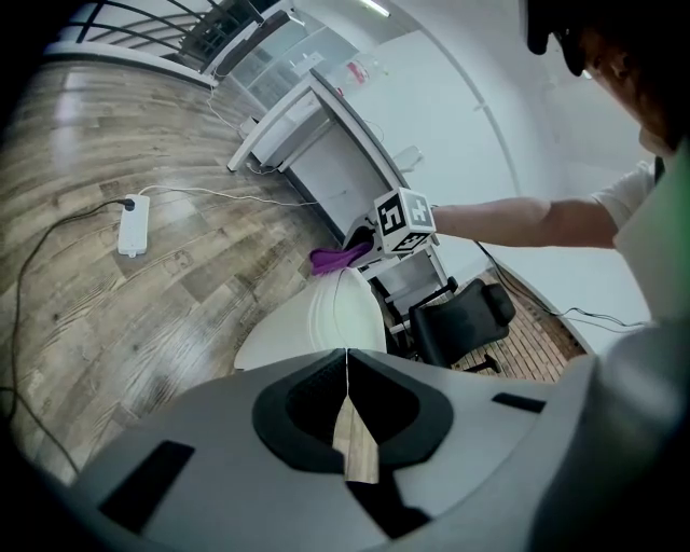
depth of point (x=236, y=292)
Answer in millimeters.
It's roughly 535 millimeters from the lens.
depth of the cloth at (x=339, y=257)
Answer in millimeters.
It's roughly 353 millimeters from the lens.
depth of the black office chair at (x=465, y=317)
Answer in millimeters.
It's roughly 1066 millimeters from the lens.
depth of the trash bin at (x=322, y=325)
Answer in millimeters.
It's roughly 247 millimeters from the lens.
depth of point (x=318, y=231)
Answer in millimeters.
It's roughly 1450 millimeters from the lens.
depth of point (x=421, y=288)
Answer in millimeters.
It's roughly 1850 millimeters from the lens.
